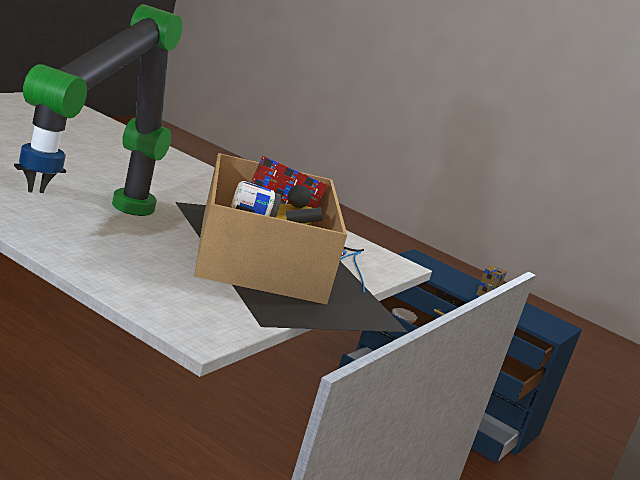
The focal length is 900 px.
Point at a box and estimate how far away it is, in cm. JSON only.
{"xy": [286, 181], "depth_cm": 220.6}
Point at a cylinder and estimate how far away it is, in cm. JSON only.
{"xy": [305, 215], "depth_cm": 203.5}
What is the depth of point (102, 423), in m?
2.989
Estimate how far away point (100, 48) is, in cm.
182.8
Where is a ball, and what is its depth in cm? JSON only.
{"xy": [299, 196], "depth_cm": 215.0}
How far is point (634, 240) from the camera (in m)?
4.910
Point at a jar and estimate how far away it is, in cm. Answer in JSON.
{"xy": [256, 199], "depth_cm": 202.5}
